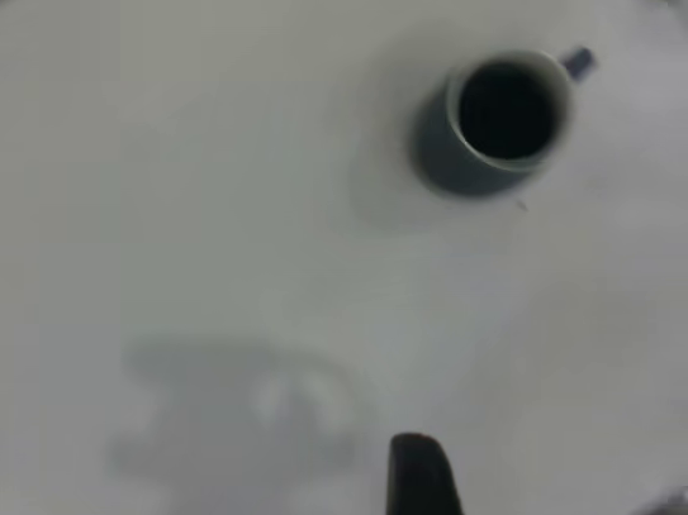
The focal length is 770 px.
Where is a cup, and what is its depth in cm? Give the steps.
Position in the image: (498, 120)
Opposite edges: (455, 193), (535, 50)
Size in the image = sqrt((535 - 455)**2 + (193 - 50)**2) = 164 px
Physical size ~ 11.5 cm
Distance = focal length * physical size / size in the image = 770 * 11.5 / 164 = 54.0 cm
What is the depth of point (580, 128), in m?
0.587
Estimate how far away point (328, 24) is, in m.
0.588
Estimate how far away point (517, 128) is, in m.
0.546
